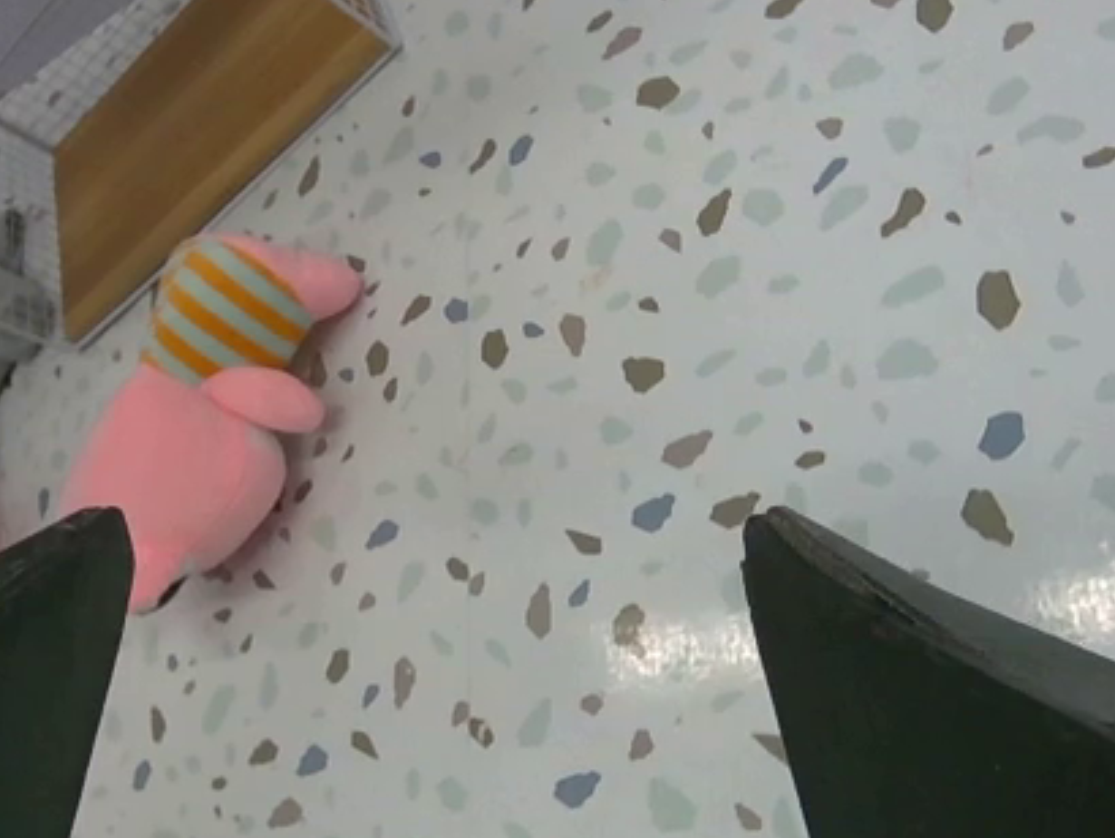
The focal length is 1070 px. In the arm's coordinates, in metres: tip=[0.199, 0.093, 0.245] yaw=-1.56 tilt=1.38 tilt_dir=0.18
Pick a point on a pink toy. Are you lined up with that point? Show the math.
Pink toy: at (186, 458)
Where the gripper would land if it went straight down: (943, 725)
Error right in the image ≈ -0.277 m
Error up in the image ≈ 0.131 m
Image right, in the arm's axes = (cos(yaw), sin(yaw)) = (cos(-1.56), sin(-1.56)) = (0.011, -1.000)
Image up, in the arm's axes = (-sin(yaw), cos(yaw)) = (1.000, 0.011)
Move = error right × image right + error up × image up = -0.277 × (0.011, -1.000) + 0.131 × (1.000, 0.011) = (0.128, 0.278) m
New position = tip + move = (0.199, 0.093) + (0.128, 0.278) = (0.327, 0.371) m
Distance to move = √(0.128² + 0.278²) = 0.306 m
Lined up (within 0.02 m)? 0.306 ≥ 0.02, so no
